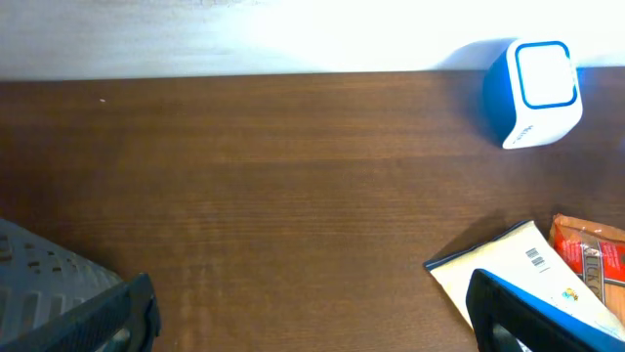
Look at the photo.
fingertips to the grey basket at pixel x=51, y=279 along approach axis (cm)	9.4
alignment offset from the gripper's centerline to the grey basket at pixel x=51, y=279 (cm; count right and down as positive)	[-18.2, 8.8]
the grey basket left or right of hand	left
